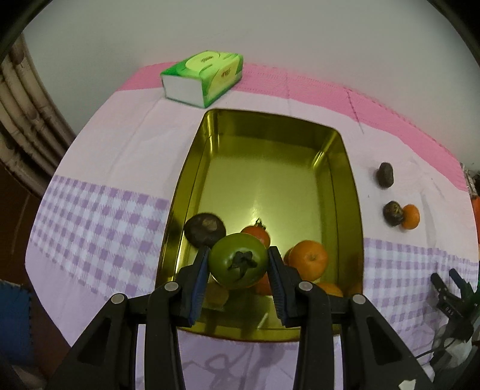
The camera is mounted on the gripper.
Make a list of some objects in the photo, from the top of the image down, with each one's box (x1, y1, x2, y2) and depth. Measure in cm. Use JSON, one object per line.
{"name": "green tissue pack", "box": [160, 51, 243, 108], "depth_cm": 22.7}
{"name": "gold metal tray", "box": [156, 109, 363, 341], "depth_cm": 22.3}
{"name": "dark purple fruit", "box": [376, 162, 394, 188], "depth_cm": 21.0}
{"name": "dark purple fruit", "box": [383, 201, 404, 226], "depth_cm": 19.2}
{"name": "dark purple fruit", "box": [184, 213, 226, 248], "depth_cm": 16.2}
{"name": "red tomato", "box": [241, 218, 271, 248], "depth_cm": 16.6}
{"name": "orange fruit", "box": [287, 240, 328, 281], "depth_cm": 15.1}
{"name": "orange fruit", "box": [255, 273, 272, 296], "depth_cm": 15.1}
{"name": "orange fruit", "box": [316, 282, 343, 297], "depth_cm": 14.1}

